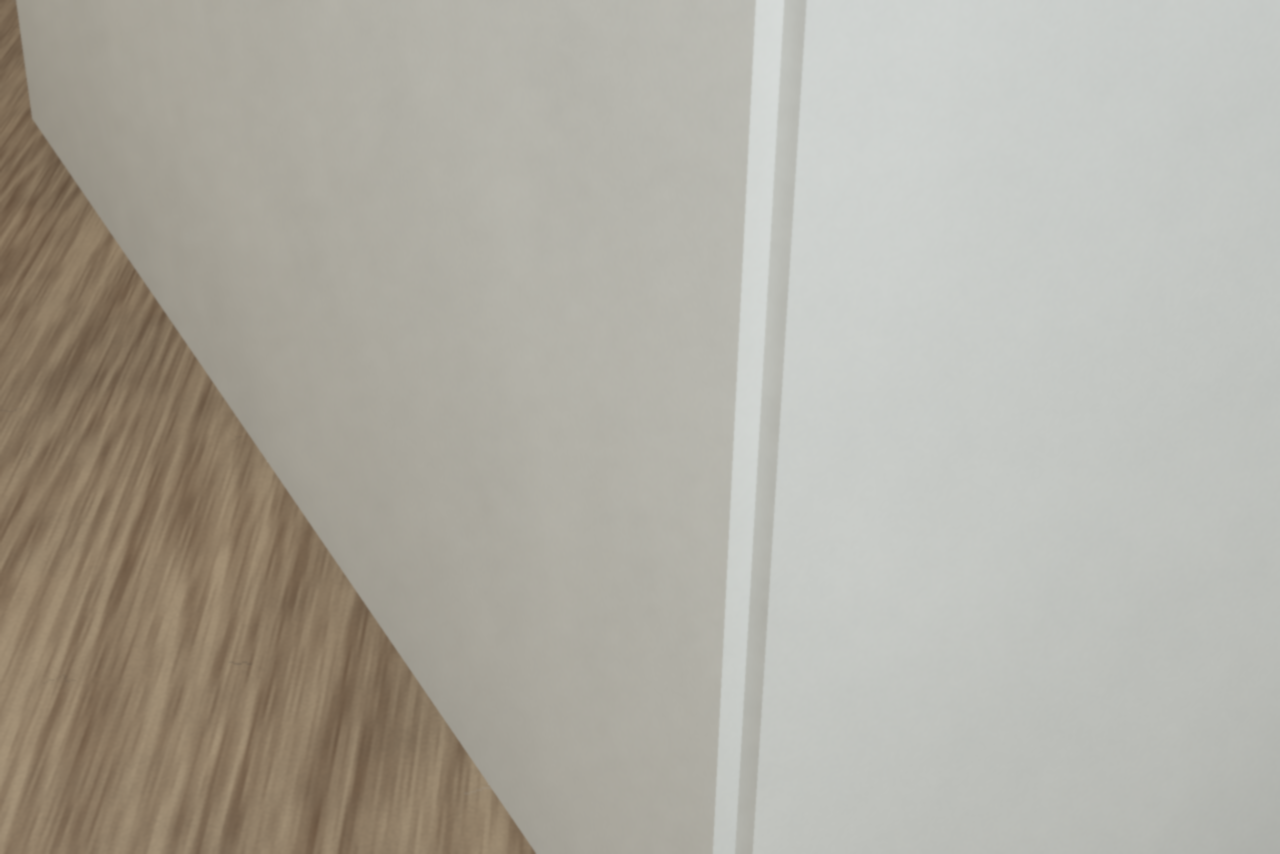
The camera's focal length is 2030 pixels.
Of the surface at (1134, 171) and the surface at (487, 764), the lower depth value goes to the surface at (1134, 171).
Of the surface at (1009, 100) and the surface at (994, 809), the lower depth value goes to the surface at (1009, 100).
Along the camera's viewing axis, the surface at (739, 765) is 26.9 centimetres out.
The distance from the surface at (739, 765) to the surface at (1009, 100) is 9.5 centimetres.
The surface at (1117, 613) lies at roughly 28.4 centimetres from the camera.
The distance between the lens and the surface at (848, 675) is 26.4 centimetres.
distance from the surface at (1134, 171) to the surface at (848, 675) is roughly 7.3 centimetres
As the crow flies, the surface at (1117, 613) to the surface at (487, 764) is 12.2 centimetres.
